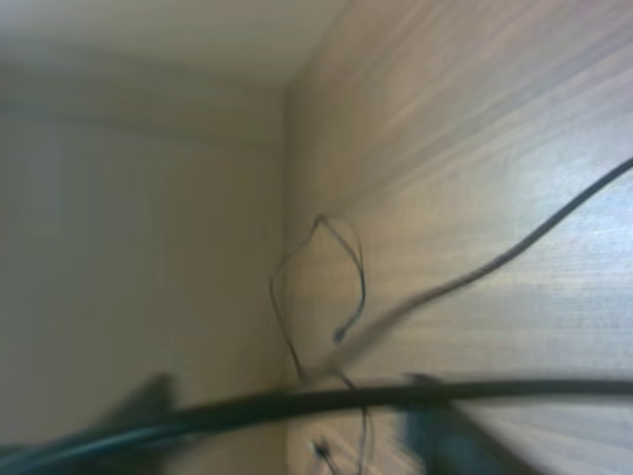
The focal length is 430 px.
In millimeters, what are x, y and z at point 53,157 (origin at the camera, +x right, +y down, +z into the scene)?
(-391, -119, 613)

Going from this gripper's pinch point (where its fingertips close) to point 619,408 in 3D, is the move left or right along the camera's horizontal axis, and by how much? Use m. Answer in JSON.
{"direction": "right", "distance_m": 0.175}

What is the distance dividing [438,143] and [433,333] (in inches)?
6.80

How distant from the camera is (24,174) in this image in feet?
1.952

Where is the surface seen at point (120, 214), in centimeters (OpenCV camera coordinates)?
(-29.9, -3.5, 63.7)

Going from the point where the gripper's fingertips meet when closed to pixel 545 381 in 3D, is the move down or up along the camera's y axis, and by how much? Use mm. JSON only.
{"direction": "down", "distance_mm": 61}

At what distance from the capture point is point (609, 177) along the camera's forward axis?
259mm

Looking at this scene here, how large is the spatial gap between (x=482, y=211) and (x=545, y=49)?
121 millimetres

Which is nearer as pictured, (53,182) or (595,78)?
(595,78)

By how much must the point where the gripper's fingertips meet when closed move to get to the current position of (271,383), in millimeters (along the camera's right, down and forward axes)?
(-69, 202, 596)

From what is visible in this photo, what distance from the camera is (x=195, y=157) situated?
69.4cm

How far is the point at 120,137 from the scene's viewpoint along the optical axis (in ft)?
2.140

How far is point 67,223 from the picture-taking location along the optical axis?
1.991 feet

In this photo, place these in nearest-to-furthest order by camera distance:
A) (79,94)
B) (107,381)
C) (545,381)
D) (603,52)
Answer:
1. (603,52)
2. (545,381)
3. (107,381)
4. (79,94)

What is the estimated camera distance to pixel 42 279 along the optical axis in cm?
58.4

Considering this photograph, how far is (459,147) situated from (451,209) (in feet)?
0.175

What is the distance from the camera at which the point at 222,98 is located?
724mm

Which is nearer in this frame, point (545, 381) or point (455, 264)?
point (545, 381)

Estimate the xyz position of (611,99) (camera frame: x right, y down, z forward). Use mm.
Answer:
(175, -82, 260)

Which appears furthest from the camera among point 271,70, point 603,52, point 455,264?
point 271,70

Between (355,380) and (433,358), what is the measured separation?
145 mm

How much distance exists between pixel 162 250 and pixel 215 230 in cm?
8.9

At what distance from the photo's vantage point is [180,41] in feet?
2.093

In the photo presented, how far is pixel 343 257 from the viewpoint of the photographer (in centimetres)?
54.8

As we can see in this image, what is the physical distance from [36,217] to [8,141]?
0.118 m

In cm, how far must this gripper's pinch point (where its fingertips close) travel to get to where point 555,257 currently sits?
25.2

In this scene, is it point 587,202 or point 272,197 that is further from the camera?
point 272,197
